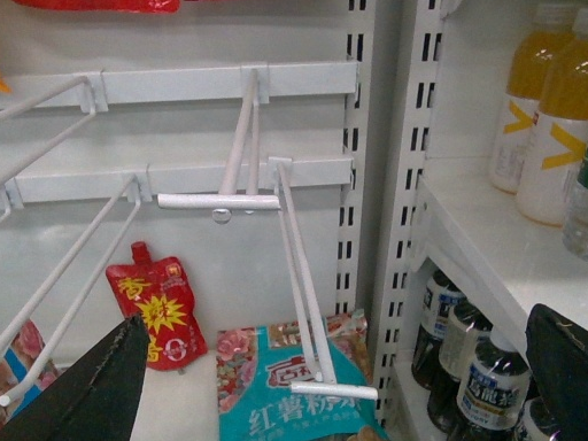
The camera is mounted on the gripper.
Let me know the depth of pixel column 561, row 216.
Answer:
42.0 cm
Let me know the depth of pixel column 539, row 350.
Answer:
9.5 cm
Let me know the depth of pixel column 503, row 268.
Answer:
37.3 cm
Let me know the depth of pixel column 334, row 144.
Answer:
51.5 cm
